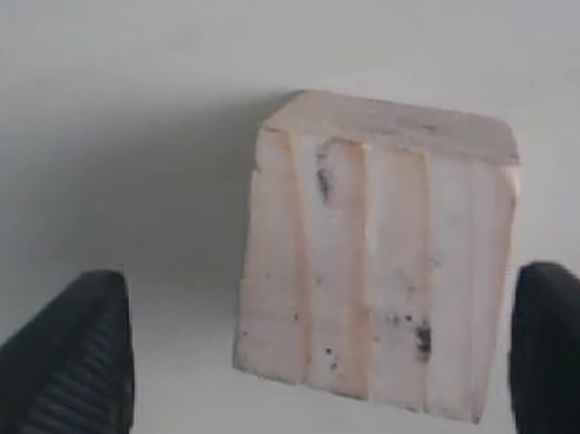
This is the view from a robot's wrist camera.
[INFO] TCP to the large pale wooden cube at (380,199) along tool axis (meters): 0.041
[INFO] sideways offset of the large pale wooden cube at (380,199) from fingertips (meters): 0.012 to the right
